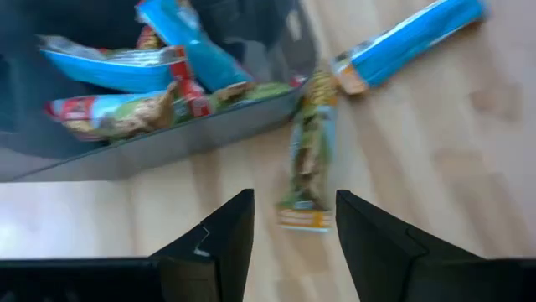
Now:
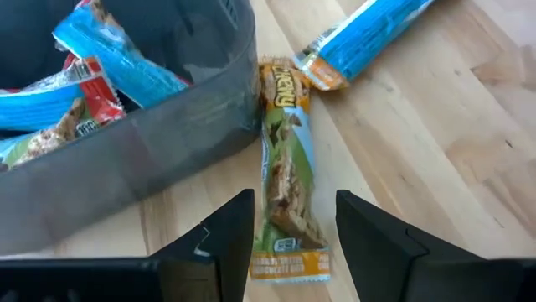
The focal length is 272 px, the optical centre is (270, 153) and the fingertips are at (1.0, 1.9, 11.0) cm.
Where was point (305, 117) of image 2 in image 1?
[332, 113]
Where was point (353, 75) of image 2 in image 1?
[375, 84]
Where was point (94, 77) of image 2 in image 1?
[179, 61]
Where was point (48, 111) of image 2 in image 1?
[142, 80]
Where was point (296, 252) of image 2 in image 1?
[308, 210]
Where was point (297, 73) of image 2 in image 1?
[331, 75]
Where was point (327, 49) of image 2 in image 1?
[359, 59]
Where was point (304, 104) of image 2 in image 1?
[332, 102]
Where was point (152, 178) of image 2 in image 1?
[207, 144]
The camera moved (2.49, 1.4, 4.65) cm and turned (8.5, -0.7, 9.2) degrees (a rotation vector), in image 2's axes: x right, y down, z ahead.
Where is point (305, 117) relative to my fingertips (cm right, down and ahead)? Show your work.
Match in image 1: (332, 113)
Lens distortion: small
Without the rotation = (332, 113) rotated by (-8.5, 0.7, -9.2) degrees = (331, 144)
Shift in y = 144 − 117 = 27 px
Pixels from centre = 144 − 153 = -9 px
Depth = (focal length × move down − pixels from centre × move ahead) ÷ shift = (272 × 1.4 − (-9) × 4.65) ÷ 27 = (380.8 − (-41.85)) ÷ 27 = 422.65 ÷ 27 = 15.7 cm
Right of the camera = (x − centre x) × depth ÷ focal length = (305 − 270) × 15.7 ÷ 272 = 2.0 cm
Down from the camera = (y − centre y) × depth ÷ focal length = (117 − 153) × 15.7 ÷ 272 = -2.1 cm
From the fingertips = (right, down, depth) − fingertips = (2.0, -2.1, 15.7) − (1.0, 1.9, 11.0) = (1.0, -4.0, 4.7) cm
Would closing now pinch that exact spot? no
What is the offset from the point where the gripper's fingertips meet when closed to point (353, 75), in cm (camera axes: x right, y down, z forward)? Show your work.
Match in image 1: (375, 84)
Lens distortion: small
Without the rotation = (375, 84) rotated by (-8.5, 0.7, -9.2) degrees = (367, 110)
Shift in y = 110 − 75 = 35 px
Pixels from centre = 110 − 153 = -43 px
Depth = (focal length × move down − pixels from centre × move ahead) ÷ shift = (272 × 1.4 − (-43) × 4.65) ÷ 35 = (380.8 − (-199.95)) ÷ 35 = 580.75 ÷ 35 = 16.6 cm
Right of the camera = (x − centre x) × depth ÷ focal length = (353 − 270) × 16.6 ÷ 272 = 5.1 cm
Down from the camera = (y − centre y) × depth ÷ focal length = (75 − 153) × 16.6 ÷ 272 = -4.8 cm
From the fingertips = (right, down, depth) − fingertips = (5.1, -4.8, 16.6) − (1.0, 1.9, 11.0) = (4.1, -6.7, 5.6) cm
Would closing now pinch that exact spot? no
